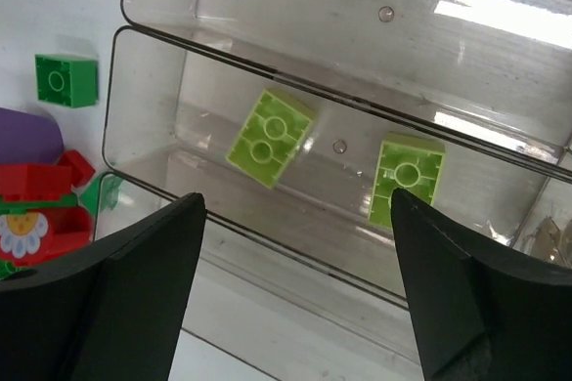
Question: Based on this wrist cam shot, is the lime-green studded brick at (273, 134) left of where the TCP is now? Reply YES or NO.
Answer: YES

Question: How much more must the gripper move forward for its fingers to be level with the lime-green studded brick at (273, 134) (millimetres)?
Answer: 61 millimetres

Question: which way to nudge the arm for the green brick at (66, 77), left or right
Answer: Left

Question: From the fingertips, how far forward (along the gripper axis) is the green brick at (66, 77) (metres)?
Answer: 0.12 metres

